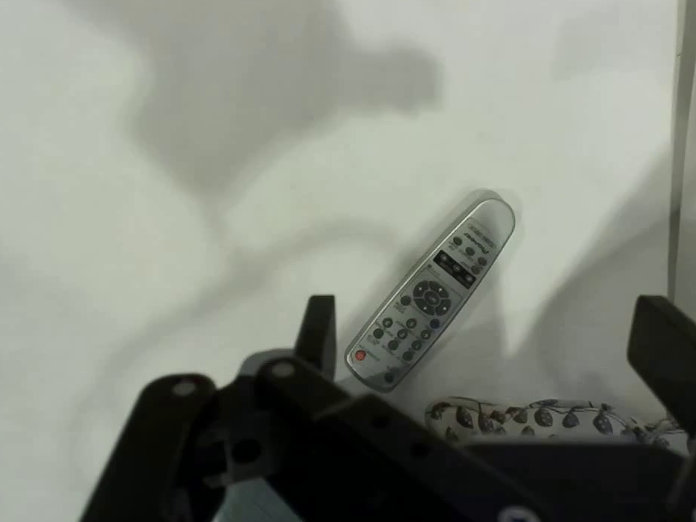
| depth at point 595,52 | 40 cm |
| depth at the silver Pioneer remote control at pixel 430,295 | 39 cm |
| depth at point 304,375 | 11 cm |
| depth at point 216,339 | 41 cm |
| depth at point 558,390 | 43 cm |
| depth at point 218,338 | 41 cm |
